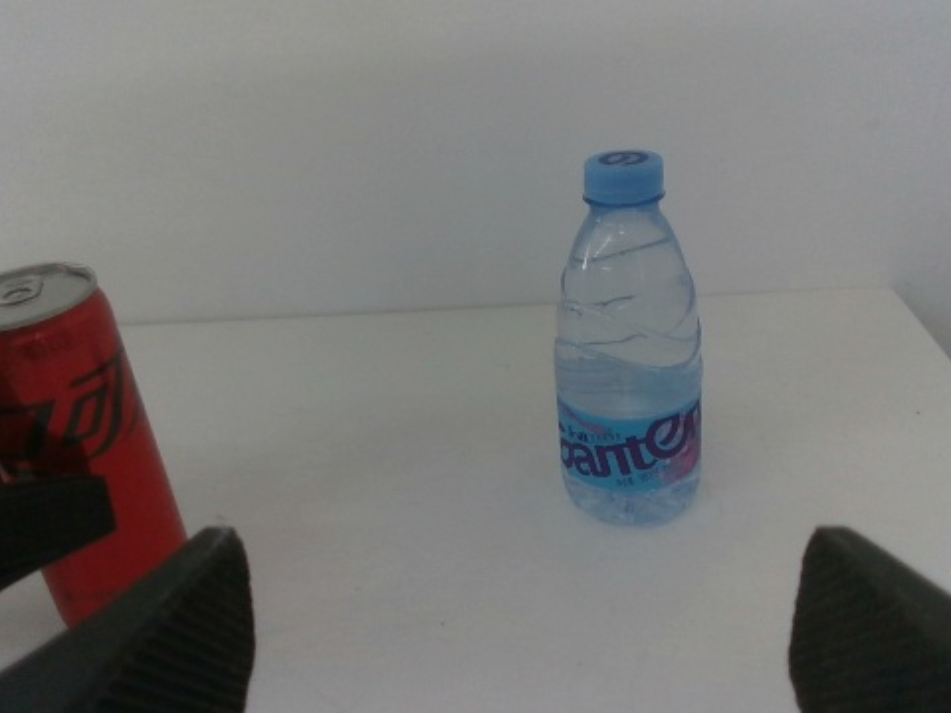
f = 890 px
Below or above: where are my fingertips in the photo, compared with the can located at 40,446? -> Below.
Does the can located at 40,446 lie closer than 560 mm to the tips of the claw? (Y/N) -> Y.
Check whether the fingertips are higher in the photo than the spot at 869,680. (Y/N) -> Y.
